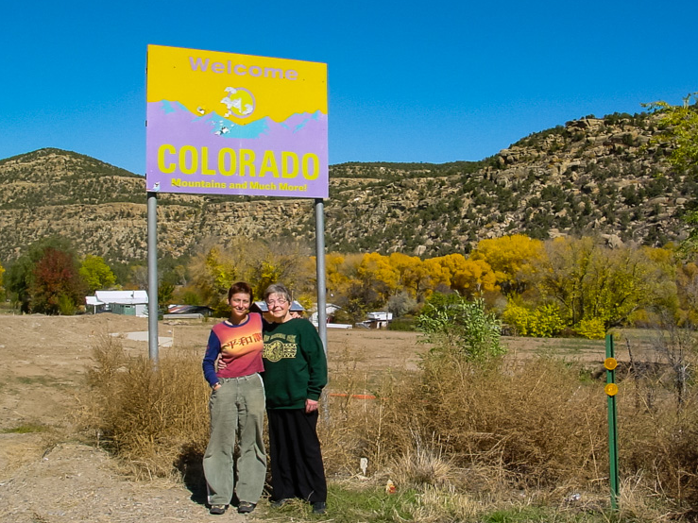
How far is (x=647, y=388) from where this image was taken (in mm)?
7296

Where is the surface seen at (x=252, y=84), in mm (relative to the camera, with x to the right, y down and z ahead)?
(-980, -1803, 7391)

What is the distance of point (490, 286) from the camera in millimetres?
51397

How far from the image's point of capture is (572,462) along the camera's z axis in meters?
5.73

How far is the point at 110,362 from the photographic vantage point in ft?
25.4

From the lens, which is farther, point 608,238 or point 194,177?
point 608,238

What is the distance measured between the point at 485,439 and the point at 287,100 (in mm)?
3910

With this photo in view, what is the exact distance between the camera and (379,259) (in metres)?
60.7

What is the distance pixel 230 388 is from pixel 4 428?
5.68 m

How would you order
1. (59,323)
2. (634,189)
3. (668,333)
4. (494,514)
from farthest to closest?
(634,189)
(59,323)
(668,333)
(494,514)

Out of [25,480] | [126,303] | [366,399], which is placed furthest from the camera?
[126,303]

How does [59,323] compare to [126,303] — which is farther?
[126,303]

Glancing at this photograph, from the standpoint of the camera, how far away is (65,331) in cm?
2736

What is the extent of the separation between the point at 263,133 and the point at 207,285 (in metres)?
54.2

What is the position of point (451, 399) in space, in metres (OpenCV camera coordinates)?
(0.87, 1.17, 6.08)

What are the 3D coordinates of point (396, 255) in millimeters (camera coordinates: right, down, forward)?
(3970, -515, 60567)

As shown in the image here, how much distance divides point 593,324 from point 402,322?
2044cm

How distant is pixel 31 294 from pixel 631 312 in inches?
1700

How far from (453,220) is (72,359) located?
205 ft

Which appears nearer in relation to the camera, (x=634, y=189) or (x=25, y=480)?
(x=25, y=480)

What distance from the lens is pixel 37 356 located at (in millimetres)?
19769

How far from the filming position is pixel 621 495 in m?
4.73

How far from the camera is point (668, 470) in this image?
5.21m
